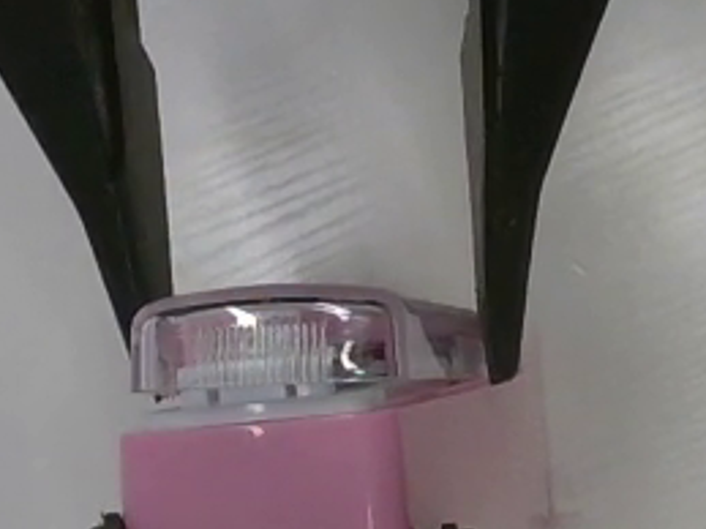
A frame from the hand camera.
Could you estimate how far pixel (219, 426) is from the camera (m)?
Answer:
Close to 0.138 m.
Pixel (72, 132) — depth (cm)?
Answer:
I'd estimate 16.4 cm.
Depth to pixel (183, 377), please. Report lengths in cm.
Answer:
Around 14.5 cm.
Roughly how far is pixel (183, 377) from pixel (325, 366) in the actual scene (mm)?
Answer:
About 20 mm apart.
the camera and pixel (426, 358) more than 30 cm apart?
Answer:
no
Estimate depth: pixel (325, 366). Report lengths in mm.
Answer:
Maybe 141 mm.
